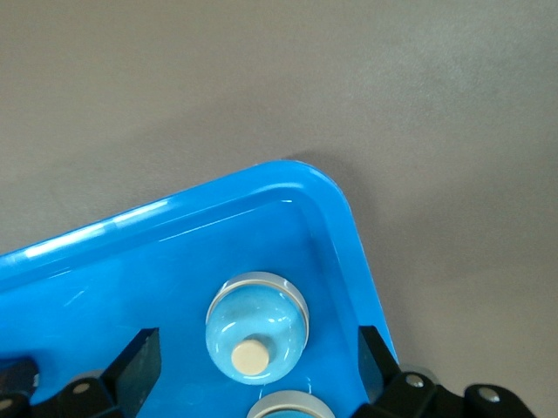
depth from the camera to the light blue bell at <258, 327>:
181 mm
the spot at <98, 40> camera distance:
199 mm
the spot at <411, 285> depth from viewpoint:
211 mm
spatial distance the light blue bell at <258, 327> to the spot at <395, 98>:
150 mm
